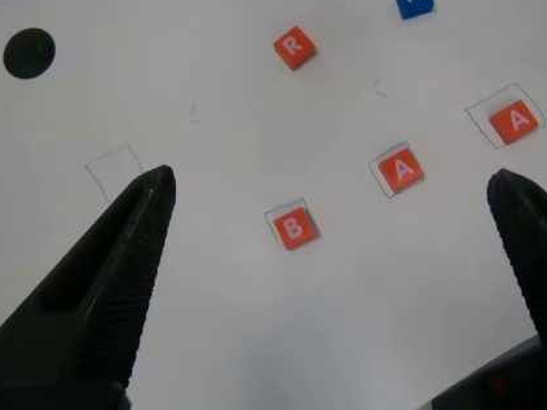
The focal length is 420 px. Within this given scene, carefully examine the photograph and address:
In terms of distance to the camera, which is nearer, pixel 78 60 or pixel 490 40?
pixel 490 40

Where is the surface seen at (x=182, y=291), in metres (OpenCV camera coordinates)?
(-0.084, 0.081, 0.399)

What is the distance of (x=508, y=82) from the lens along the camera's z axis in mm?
387

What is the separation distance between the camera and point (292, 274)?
0.388 meters

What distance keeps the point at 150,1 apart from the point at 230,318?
341 millimetres

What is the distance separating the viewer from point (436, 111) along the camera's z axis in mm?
392

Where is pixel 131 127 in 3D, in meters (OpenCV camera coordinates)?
(-0.144, -0.079, 0.432)

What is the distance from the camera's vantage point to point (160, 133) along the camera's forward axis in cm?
42.6

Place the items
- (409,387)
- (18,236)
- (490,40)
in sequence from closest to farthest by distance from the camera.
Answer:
1. (409,387)
2. (490,40)
3. (18,236)

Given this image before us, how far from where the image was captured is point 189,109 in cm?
42.6

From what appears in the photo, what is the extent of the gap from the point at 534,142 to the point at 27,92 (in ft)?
1.693

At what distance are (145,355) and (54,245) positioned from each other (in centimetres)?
14.2

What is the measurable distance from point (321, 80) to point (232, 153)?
0.375ft

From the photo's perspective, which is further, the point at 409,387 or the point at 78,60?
the point at 78,60

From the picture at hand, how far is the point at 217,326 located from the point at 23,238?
21.6 cm

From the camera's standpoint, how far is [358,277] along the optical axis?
380 millimetres

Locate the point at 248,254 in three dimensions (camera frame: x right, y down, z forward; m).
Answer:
(-0.022, 0.046, 0.396)

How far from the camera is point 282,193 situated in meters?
0.401

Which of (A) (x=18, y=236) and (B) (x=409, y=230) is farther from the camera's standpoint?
(A) (x=18, y=236)

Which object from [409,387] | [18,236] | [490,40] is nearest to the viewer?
[409,387]

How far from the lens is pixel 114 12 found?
0.454m

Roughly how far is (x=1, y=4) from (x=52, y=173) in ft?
0.689

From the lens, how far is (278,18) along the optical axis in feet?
1.401
